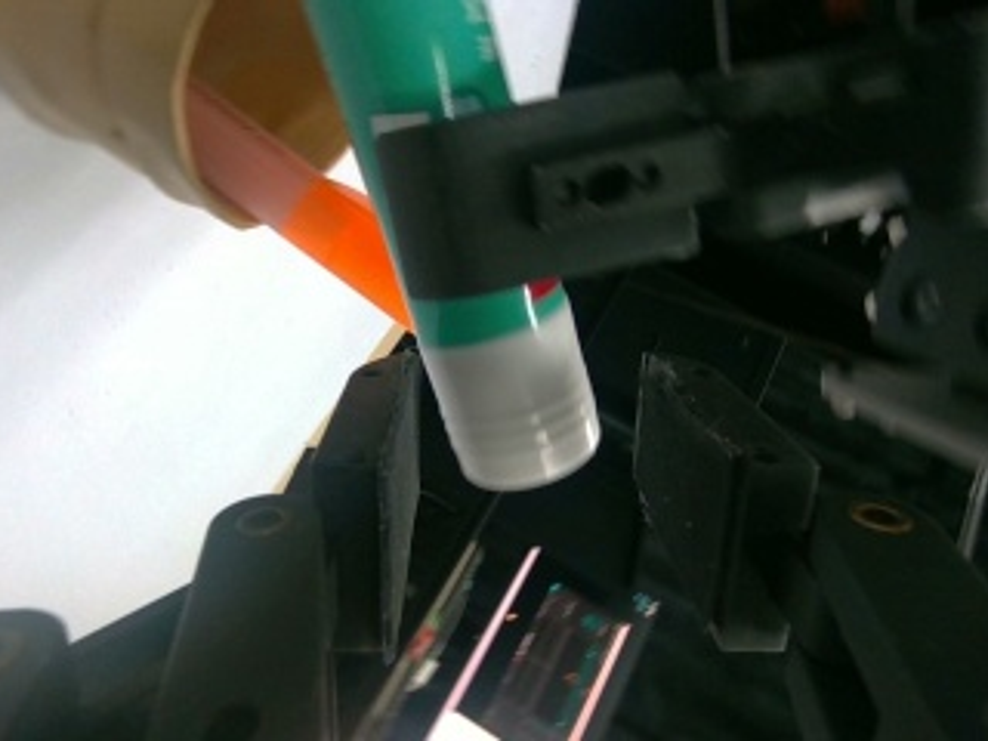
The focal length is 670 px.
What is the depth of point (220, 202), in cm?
14.8
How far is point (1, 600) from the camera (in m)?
0.269
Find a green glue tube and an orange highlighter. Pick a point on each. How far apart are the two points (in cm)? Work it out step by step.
Green glue tube: at (412, 63), depth ≈ 7.4 cm
Orange highlighter: at (267, 180), depth ≈ 14.4 cm
Gap across the image ≈ 3.8 cm
Depth gap = 14.4 − 7.4 = 7.0 cm
Distance = √(gap across the image² + depth gap²) = √(3.8² + 7.0²) = 8.0 cm
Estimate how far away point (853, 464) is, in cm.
224.2
